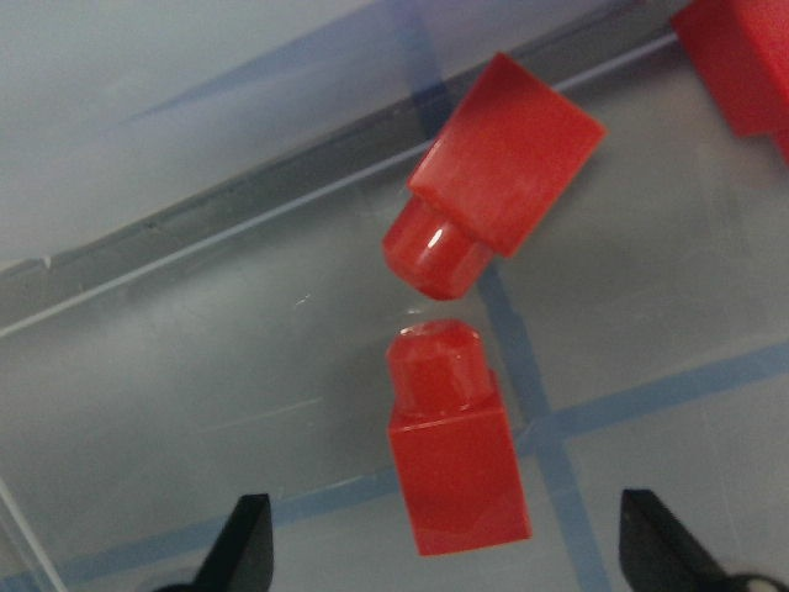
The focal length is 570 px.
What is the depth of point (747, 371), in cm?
17.3
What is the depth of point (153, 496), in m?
0.197
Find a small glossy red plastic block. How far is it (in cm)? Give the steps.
Position in the image: (450, 438)
Edges: (393, 448), (507, 423)
Apparent span = sqrt((507 - 393)^2 + (448 - 423)^2) = 117 px
Physical span: about 3.0 cm
Depth = focal length * physical span / apparent span = 570 * 3.0 / 117 = 14.6 cm
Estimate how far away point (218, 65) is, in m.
0.098
